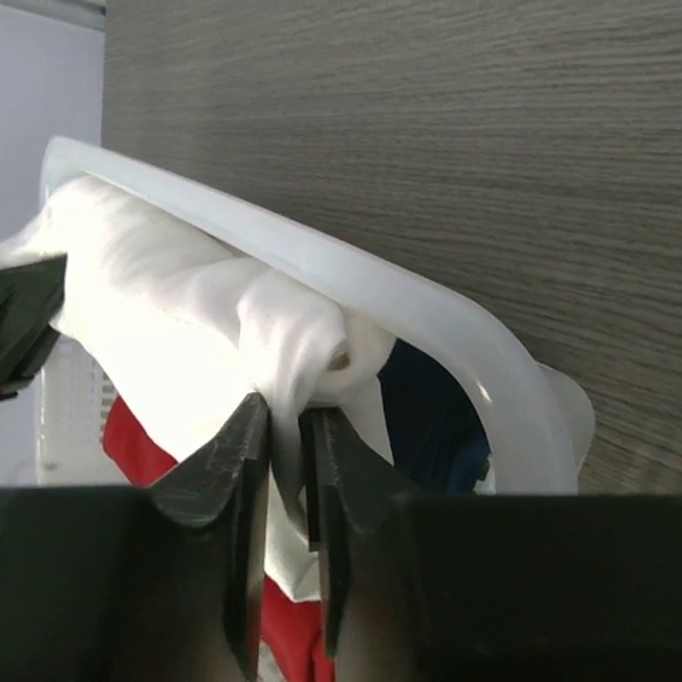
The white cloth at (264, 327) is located 0.03 metres from the end effector's fingertips.
